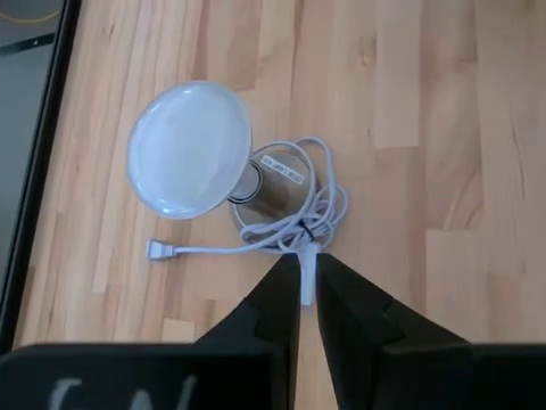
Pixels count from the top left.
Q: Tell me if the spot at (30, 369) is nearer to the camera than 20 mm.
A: No
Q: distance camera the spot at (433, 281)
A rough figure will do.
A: Approximately 315 mm
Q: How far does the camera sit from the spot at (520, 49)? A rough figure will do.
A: Approximately 327 mm
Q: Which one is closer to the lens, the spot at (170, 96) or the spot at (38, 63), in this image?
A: The spot at (170, 96)
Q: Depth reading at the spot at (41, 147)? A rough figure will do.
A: Approximately 553 mm
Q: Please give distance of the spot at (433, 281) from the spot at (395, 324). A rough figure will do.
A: Approximately 280 mm
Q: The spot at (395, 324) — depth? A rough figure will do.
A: Approximately 64 mm
